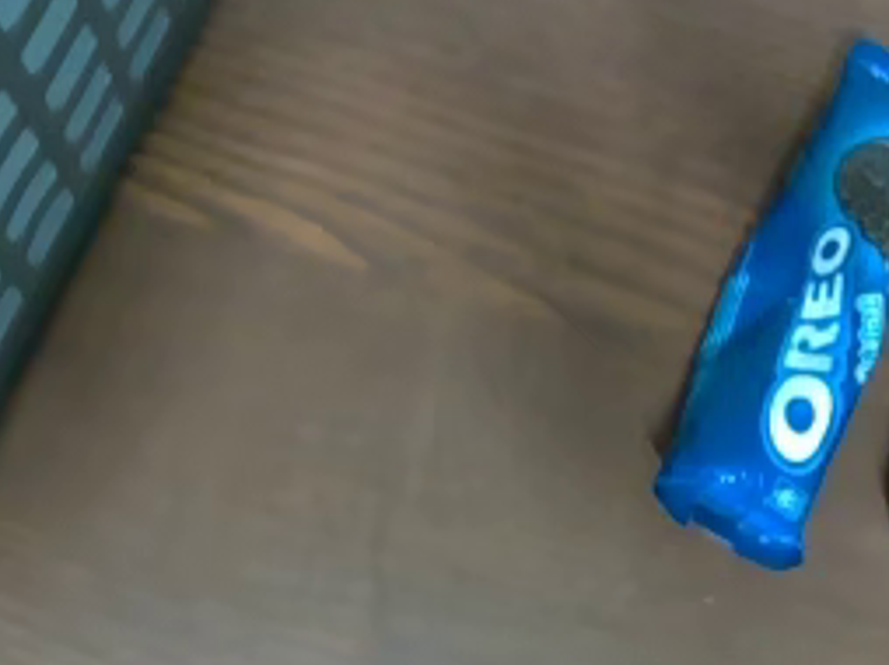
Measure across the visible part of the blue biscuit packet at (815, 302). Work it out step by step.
True size ≈ 5.5 cm
Endpoints: (736, 267), (880, 332)
Apparent size = sqrt((880 - 736)^2 + (332 - 267)^2) = 158 px
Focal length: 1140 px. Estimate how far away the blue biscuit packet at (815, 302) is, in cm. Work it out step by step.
Depth = focal length * true size / apparent size = 1140 * 5.5 / 158 = 39.7 cm
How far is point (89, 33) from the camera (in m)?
0.338
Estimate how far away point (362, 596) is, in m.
0.387
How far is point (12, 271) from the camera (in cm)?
35.7
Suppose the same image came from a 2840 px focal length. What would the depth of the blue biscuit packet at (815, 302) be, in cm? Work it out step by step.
Depth = focal length * true size / apparent size = 2840 * 5.5 / 158 = 98.9 cm
